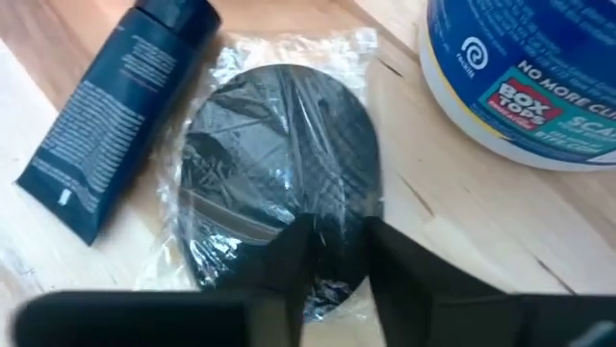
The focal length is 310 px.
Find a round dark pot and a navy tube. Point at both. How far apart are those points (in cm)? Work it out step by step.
Round dark pot: pixel (279, 173), depth: about 9.5 cm
Navy tube: pixel (120, 112), depth: about 9.9 cm
Offset in the image plane: about 5.4 cm
Depth offset = 9.9 - 9.5 = 0.4 cm
Distance = sqrt(offset in the image plane^2 + depth offset^2) = sqrt(5.4^2 + 0.4^2) = 5.4 cm
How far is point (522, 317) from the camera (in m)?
0.04
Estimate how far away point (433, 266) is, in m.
0.07
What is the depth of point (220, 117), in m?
0.10
